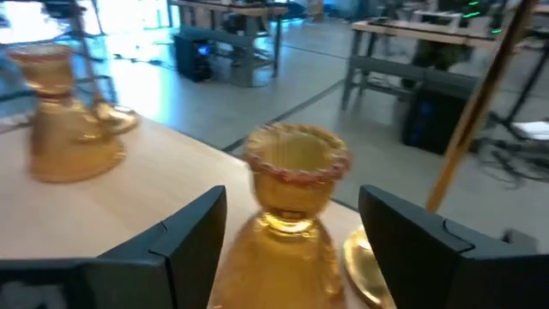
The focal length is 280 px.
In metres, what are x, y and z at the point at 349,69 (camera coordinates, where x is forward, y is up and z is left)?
(2.697, 0.798, -0.742)

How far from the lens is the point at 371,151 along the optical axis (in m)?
2.19

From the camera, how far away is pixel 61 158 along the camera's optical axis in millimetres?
204

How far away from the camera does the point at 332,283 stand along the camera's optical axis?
0.375 ft

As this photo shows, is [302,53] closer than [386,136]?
No

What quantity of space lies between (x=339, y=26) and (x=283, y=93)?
3.16 meters

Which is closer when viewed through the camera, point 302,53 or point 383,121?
point 383,121

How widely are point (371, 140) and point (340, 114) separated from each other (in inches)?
20.49

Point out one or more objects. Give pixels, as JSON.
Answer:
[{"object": "amber glass holder", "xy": [290, 214]}]

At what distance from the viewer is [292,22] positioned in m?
5.37

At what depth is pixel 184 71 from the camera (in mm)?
3379

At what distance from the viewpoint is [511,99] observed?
2.77m

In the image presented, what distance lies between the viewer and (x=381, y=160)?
2.09m

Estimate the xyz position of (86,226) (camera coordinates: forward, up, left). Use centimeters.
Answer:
(17.5, -4.7, 11.8)

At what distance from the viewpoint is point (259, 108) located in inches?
110.09

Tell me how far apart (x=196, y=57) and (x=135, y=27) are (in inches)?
89.45

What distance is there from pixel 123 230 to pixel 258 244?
110 mm

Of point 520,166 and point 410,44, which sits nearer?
point 520,166
